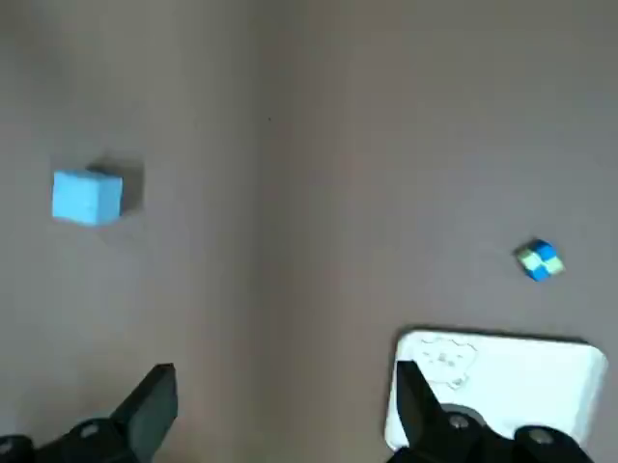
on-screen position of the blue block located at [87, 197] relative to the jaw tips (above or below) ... above
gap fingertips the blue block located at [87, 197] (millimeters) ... 426
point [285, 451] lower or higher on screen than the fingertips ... lower
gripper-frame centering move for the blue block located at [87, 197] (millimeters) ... left 273 and up 63
